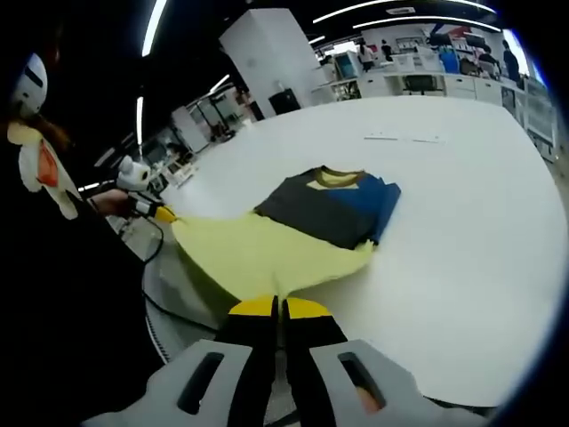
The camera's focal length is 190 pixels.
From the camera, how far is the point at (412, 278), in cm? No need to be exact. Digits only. 21
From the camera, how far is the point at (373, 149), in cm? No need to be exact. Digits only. 49
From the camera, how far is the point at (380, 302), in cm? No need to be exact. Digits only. 21
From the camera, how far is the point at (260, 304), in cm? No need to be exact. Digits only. 10
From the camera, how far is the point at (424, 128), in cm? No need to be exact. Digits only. 45
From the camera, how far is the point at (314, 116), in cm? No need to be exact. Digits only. 101
